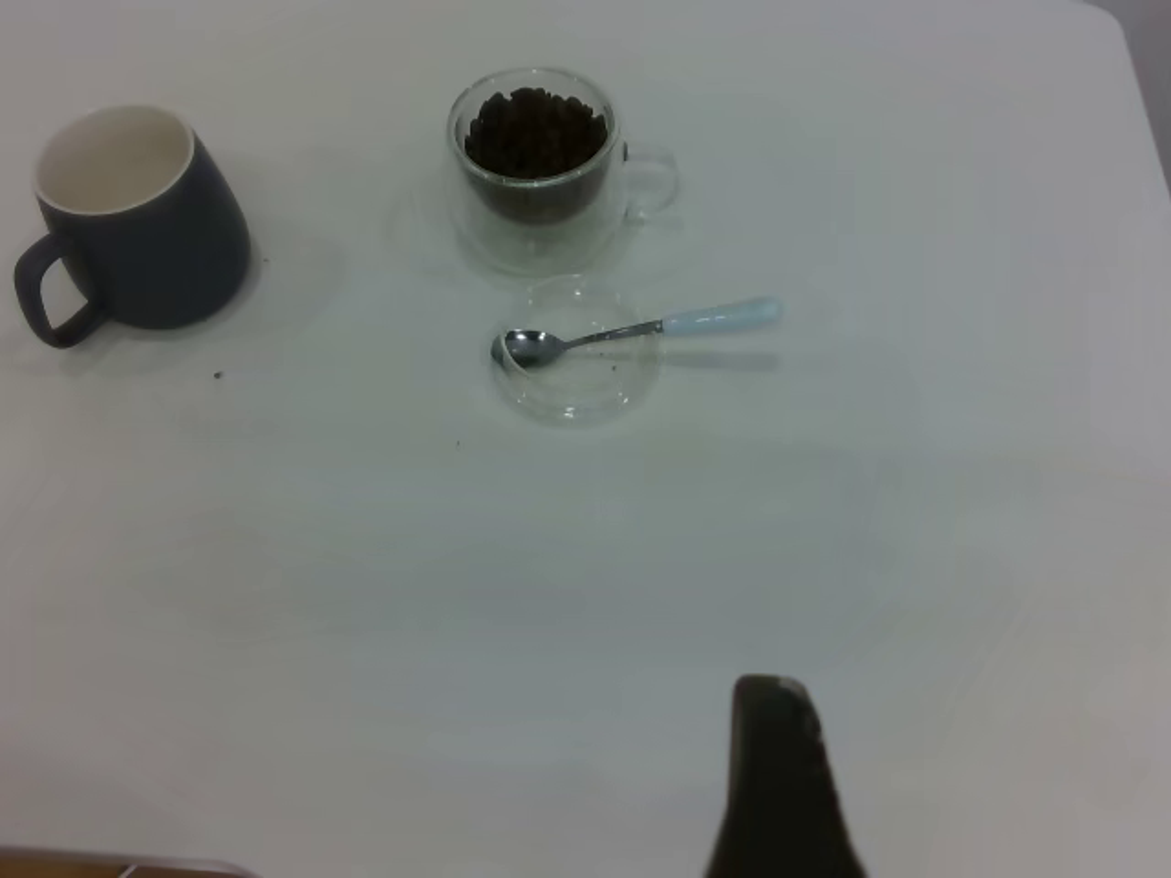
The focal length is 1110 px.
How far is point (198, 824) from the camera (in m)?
0.457
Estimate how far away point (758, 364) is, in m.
0.569
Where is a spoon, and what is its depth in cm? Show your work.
Pixel: (535, 348)
Endpoints: (491, 353), (777, 316)
Span in the image = sqrt((777 - 491)**2 + (353 - 316)**2) = 288 px
Physical span ~ 15.0 cm
Distance = focal length * physical span / span in the image = 1110 * 15.0 / 288 = 57.8 cm
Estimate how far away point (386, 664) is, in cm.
49.0
